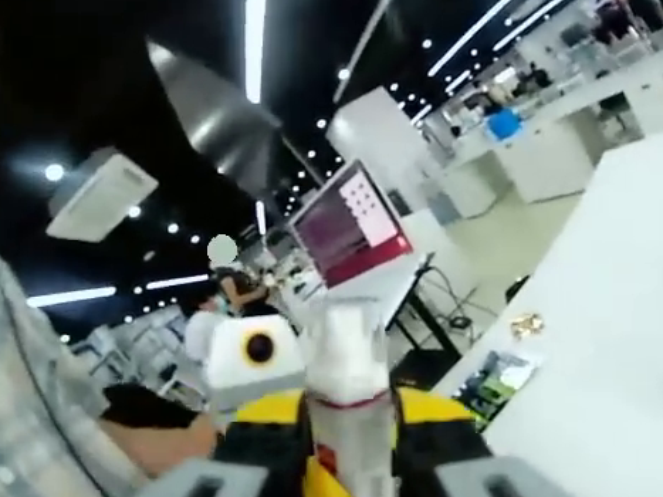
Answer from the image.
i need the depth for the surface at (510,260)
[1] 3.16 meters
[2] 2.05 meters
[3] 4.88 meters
2
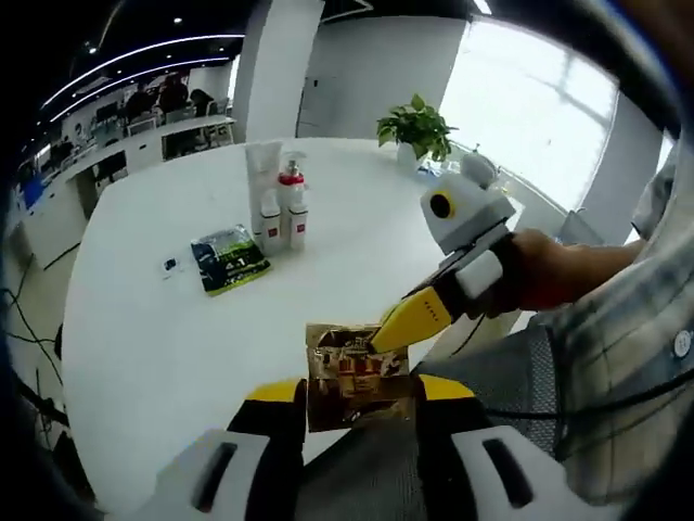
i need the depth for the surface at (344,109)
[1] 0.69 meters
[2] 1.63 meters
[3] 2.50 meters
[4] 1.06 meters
3
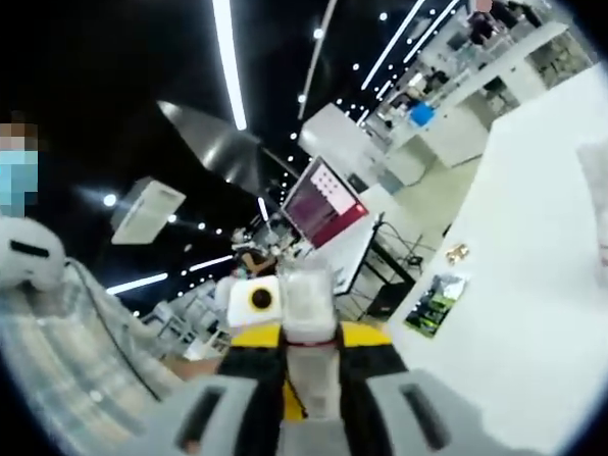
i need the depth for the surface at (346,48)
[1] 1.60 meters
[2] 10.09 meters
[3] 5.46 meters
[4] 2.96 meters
4
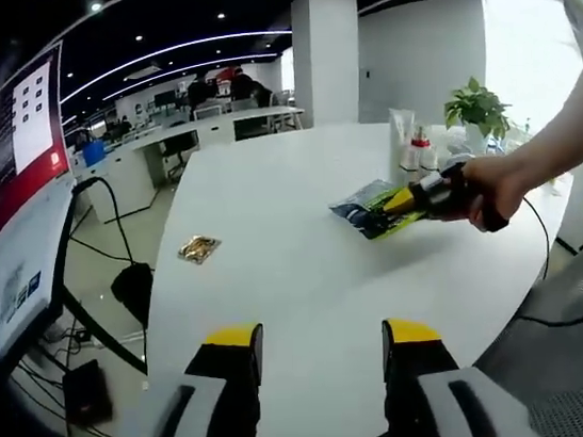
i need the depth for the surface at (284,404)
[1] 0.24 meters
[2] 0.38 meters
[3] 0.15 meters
3
